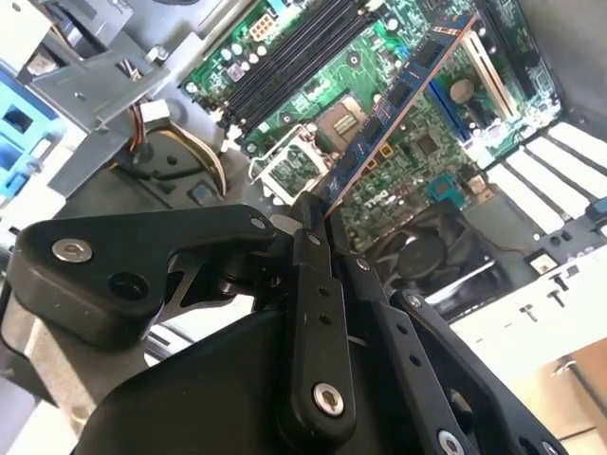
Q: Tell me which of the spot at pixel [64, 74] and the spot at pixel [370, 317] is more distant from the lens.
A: spot at pixel [64, 74]
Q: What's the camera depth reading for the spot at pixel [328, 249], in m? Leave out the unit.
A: 0.118
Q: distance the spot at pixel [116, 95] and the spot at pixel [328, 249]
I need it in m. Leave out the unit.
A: 0.195
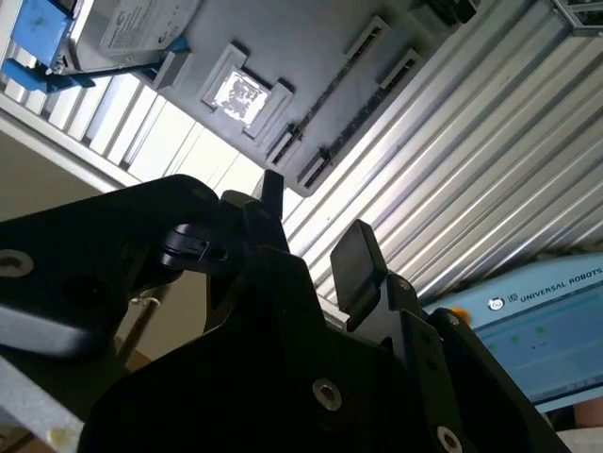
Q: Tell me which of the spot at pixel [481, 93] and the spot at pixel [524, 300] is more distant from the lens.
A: spot at pixel [524, 300]
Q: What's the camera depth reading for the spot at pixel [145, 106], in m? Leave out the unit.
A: 0.336
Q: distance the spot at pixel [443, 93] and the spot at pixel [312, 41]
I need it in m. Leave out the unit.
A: 0.124
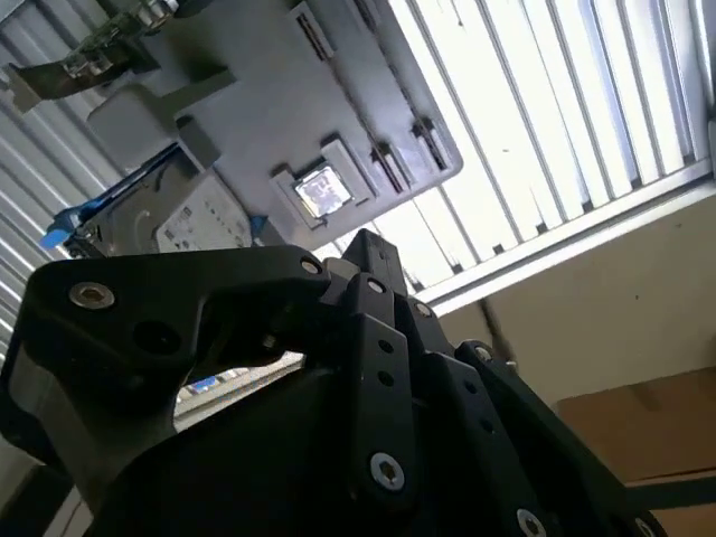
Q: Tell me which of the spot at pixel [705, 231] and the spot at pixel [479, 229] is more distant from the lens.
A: spot at pixel [705, 231]
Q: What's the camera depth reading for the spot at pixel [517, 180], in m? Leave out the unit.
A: 0.358
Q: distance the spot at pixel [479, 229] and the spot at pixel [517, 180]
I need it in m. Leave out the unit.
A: 0.051
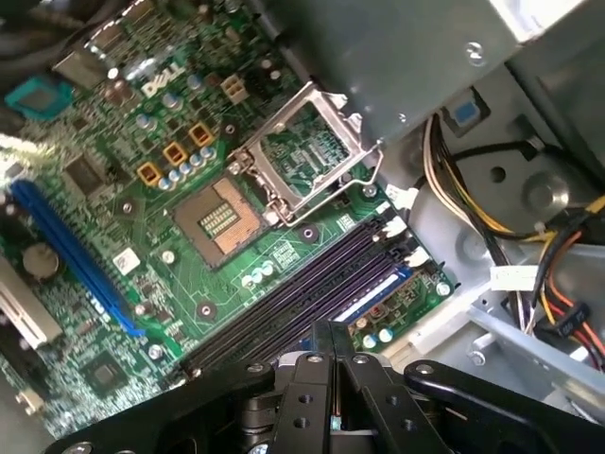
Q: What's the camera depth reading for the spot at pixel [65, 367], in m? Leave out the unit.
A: 0.219
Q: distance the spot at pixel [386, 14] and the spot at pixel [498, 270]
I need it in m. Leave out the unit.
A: 0.144
